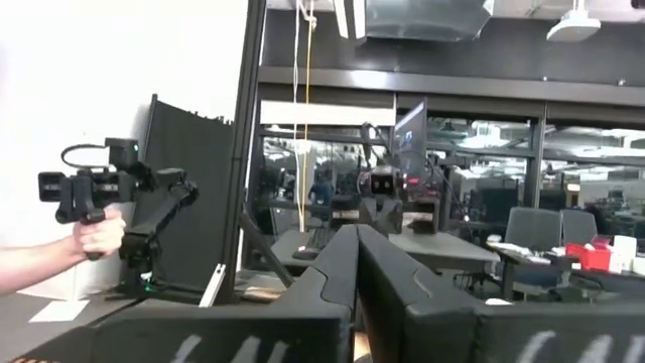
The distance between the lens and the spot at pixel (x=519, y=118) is 3.8 m.
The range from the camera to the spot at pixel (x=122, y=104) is 3.0 m.
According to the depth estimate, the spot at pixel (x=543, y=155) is 3.8 m from the camera.
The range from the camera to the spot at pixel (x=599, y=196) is 3.7 m.
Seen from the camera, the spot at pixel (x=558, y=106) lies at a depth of 3.6 m.
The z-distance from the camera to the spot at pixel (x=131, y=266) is 0.8 m.
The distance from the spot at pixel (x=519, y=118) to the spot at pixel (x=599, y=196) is 1.2 m.
